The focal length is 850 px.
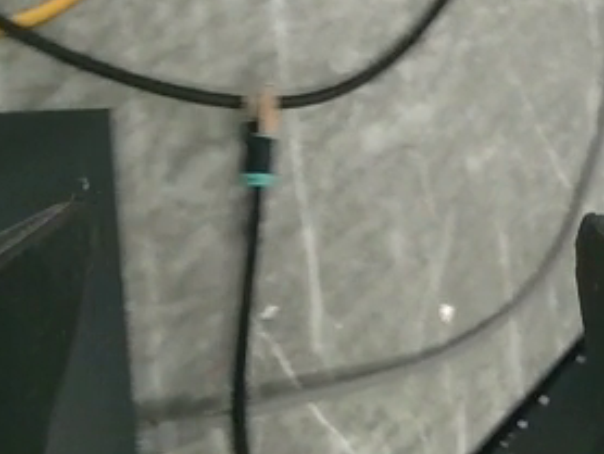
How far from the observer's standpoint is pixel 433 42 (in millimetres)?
440

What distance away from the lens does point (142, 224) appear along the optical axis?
359 mm

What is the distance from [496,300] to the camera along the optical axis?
1.542ft

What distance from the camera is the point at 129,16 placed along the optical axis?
35.1 cm

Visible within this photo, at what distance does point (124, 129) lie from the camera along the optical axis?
1.158 ft

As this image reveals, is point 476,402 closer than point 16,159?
No

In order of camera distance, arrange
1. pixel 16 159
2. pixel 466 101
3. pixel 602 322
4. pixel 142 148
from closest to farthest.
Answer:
pixel 602 322
pixel 16 159
pixel 142 148
pixel 466 101

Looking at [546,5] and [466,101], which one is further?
[546,5]

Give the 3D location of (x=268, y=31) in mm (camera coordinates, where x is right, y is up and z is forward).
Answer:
(-15, 90, 387)

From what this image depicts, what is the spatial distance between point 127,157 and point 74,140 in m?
0.039

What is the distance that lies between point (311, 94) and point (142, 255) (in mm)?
105

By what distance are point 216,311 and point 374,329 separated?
0.088 metres

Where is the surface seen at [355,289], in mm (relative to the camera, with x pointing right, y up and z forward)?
(26, -30, 418)

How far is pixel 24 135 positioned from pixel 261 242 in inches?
4.76

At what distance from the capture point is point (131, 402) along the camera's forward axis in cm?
33.4

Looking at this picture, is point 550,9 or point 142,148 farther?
point 550,9

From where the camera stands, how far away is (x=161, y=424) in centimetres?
36.7

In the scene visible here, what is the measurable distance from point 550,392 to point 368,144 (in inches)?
7.42

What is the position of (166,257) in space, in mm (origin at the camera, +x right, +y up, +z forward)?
(-56, -12, 365)

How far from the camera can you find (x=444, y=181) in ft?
1.466

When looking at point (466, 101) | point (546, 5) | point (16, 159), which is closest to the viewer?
point (16, 159)

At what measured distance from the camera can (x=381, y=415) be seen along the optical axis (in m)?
0.429

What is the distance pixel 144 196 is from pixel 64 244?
0.220 meters
